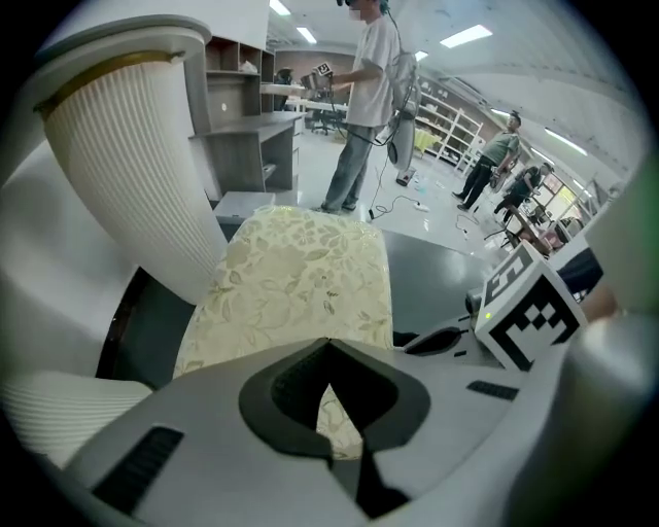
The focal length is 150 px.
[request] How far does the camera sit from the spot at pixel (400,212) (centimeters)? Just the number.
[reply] 167.4
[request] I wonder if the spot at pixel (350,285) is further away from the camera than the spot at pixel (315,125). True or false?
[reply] false
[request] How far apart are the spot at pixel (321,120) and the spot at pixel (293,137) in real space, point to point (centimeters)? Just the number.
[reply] 345.1
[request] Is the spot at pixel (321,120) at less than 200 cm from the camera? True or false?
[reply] false
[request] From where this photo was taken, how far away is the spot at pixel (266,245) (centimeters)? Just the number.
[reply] 21.0
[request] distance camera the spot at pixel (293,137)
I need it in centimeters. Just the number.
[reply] 115.1
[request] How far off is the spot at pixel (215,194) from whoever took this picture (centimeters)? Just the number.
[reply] 93.9
